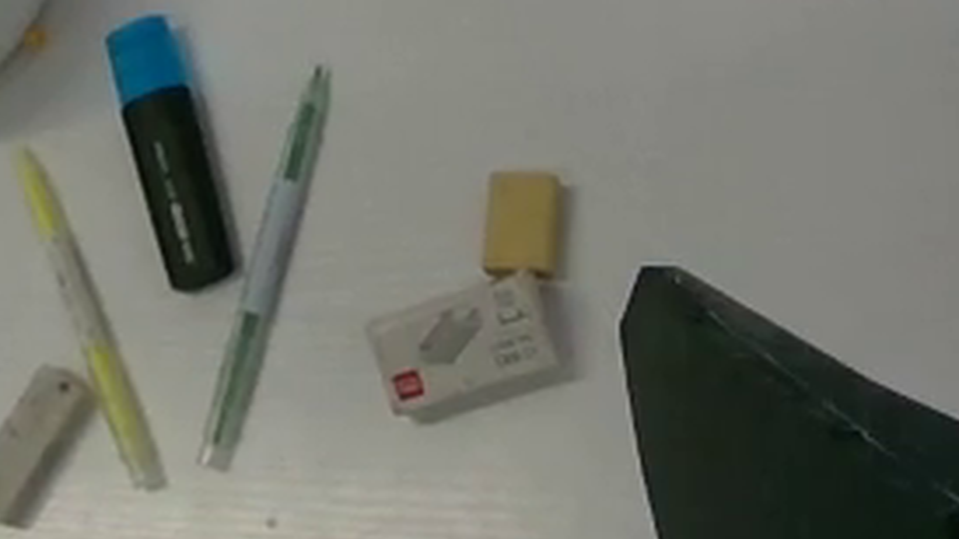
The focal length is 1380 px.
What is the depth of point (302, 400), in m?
0.455
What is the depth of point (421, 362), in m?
0.424
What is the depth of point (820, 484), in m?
0.095
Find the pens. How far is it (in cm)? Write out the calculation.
Position in the image: (267, 260)
Edges: (213, 467), (322, 69)
Apparent size = √((322 - 213)² + (467 - 69)²) = 413 px
True size ≈ 14.4 cm
Depth = focal length × true size / apparent size = 1380 × 14.4 / 413 = 48.1 cm
